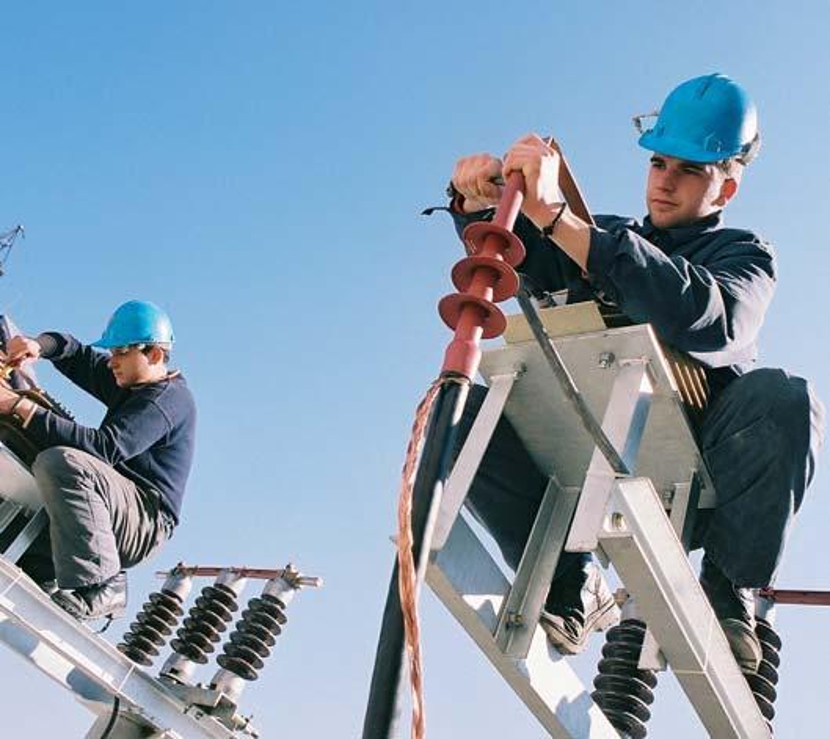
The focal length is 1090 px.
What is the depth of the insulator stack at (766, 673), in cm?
331.1
